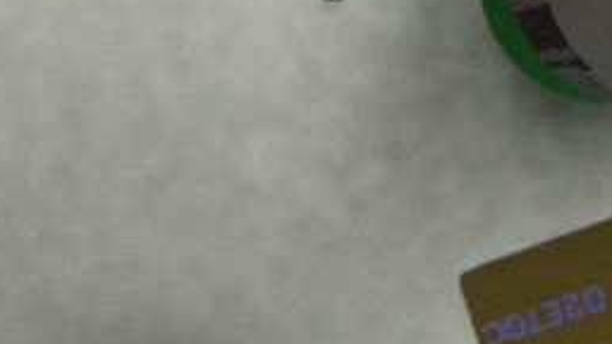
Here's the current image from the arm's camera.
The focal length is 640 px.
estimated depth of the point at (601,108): 6.0 inches.
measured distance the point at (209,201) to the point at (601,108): 3.5 inches.
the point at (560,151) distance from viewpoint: 6.1 inches.
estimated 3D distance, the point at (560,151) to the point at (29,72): 4.7 inches.
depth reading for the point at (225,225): 5.9 inches.
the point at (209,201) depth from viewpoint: 5.8 inches.
